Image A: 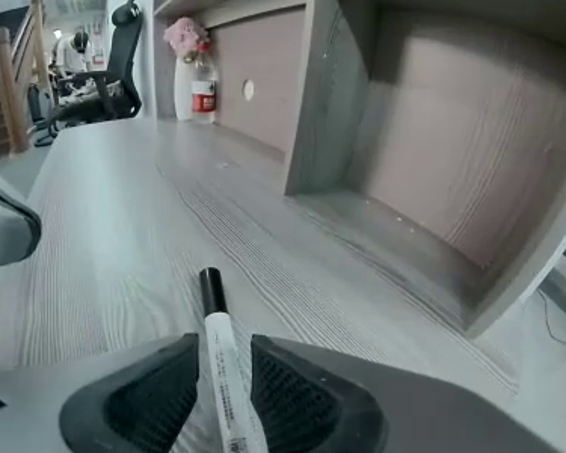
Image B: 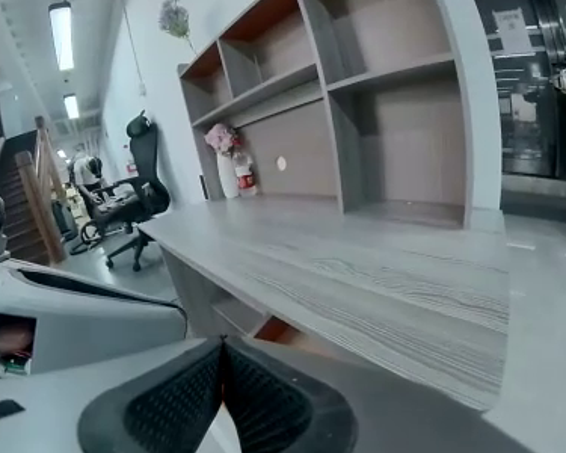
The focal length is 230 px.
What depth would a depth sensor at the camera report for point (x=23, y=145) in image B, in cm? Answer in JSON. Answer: {"value_cm": 206.7}
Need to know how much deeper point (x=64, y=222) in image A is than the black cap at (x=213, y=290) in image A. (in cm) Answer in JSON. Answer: {"value_cm": 3.0}
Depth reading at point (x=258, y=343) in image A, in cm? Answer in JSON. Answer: {"value_cm": 9.9}
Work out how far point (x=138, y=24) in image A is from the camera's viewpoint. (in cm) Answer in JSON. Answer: {"value_cm": 93.4}
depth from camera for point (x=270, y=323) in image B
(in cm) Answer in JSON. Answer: {"value_cm": 35.1}
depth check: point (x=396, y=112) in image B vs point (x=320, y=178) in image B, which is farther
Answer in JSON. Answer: {"value": "point (x=320, y=178) in image B"}
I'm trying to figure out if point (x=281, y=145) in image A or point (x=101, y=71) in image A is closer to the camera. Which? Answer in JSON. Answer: {"value": "point (x=281, y=145) in image A"}
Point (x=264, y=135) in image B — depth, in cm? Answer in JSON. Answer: {"value_cm": 78.2}
